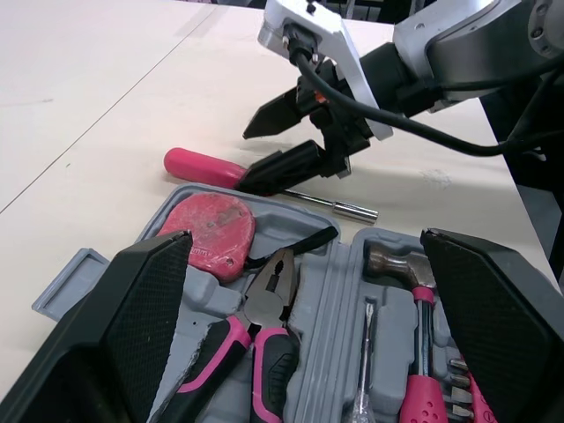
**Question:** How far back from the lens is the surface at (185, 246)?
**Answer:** 3.8 in

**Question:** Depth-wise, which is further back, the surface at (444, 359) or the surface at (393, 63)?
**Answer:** the surface at (393, 63)

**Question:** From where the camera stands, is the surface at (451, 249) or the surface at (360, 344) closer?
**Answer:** the surface at (451, 249)

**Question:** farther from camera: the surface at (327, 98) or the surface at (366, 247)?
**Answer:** the surface at (366, 247)

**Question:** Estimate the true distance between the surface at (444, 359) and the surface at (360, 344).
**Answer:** 1.7 in

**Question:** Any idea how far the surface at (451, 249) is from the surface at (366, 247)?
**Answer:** 5.7 in

